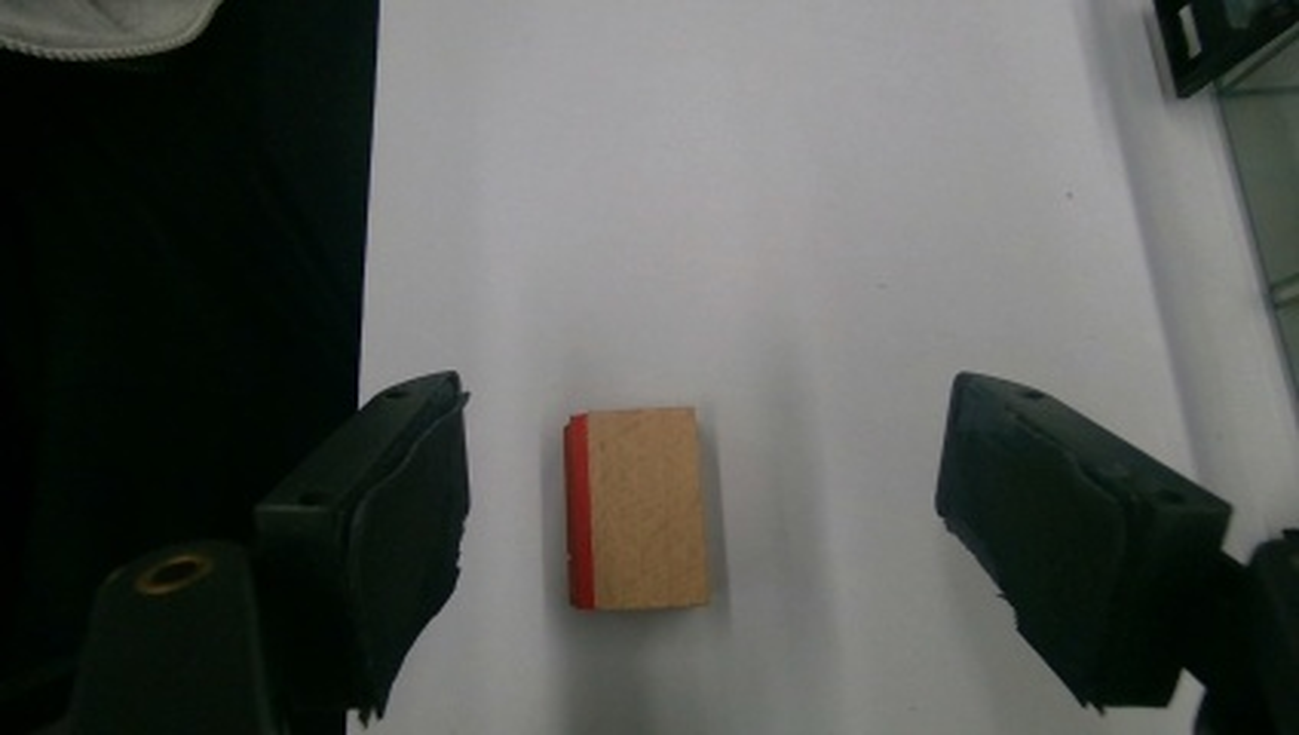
the black latch range from camera = 134 mm
the small tan wooden block_width = 26 mm
direct distance the black latch located at (1211, 41)–the small tan wooden block located at (644, 506) = 147 mm
sensor-to-small tan wooden block distance = 120 mm
